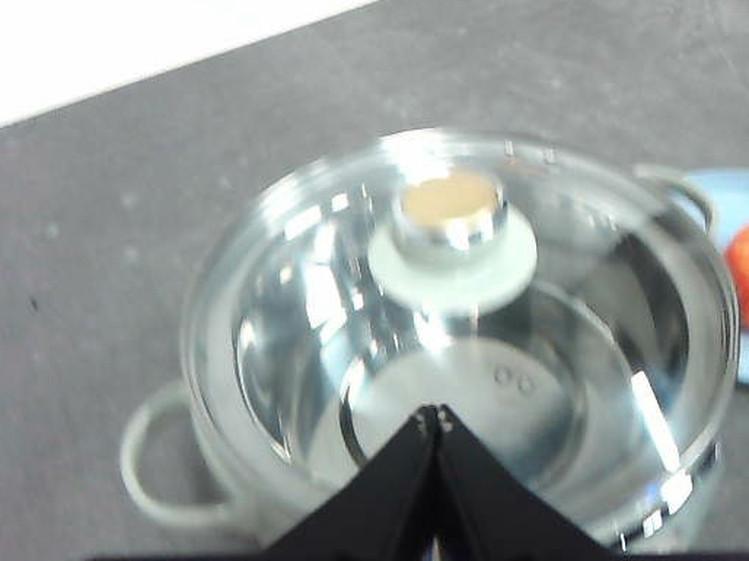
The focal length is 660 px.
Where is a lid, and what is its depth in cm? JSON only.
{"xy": [496, 277], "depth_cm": 25.6}
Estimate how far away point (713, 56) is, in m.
0.67
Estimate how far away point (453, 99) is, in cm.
64.4
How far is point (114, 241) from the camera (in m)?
0.54
